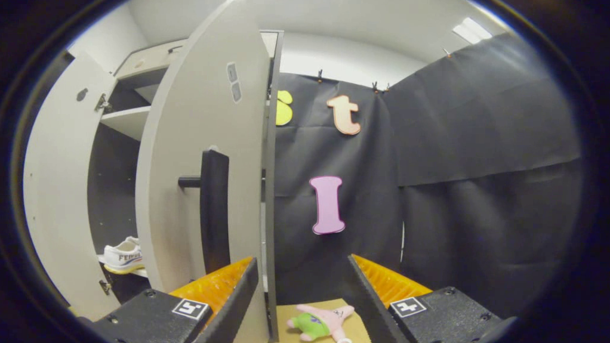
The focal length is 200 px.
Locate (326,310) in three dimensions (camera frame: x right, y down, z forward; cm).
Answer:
(9.1, 58.1, 52.8)

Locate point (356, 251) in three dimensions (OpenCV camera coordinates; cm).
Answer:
(27.1, 45.9, 87.6)

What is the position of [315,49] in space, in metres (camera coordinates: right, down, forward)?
(0.093, -1.060, 1.170)

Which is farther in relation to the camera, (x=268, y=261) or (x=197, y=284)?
(x=268, y=261)

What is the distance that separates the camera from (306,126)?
955mm

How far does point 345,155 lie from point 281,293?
2.774ft

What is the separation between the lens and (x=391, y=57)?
133.7cm

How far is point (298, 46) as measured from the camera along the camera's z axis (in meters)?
1.15

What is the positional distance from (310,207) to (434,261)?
734mm

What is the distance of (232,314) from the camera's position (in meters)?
0.07

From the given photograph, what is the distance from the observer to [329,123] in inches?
38.93

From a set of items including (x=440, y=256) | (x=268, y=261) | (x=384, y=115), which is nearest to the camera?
(x=268, y=261)

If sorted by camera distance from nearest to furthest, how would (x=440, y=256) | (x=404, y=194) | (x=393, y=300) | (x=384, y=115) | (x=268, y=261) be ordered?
(x=393, y=300) → (x=268, y=261) → (x=440, y=256) → (x=404, y=194) → (x=384, y=115)

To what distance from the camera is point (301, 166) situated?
0.89 meters

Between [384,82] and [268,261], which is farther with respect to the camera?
[384,82]

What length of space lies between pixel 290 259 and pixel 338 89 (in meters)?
1.13

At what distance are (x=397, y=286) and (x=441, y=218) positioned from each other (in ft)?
2.91

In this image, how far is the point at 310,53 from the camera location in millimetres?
1145

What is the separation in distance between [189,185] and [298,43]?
153.5 centimetres

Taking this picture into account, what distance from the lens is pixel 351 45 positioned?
126.9 centimetres

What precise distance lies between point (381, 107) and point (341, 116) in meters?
0.32

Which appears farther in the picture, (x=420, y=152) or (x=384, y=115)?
(x=384, y=115)

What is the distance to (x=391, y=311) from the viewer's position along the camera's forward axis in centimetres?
6.0
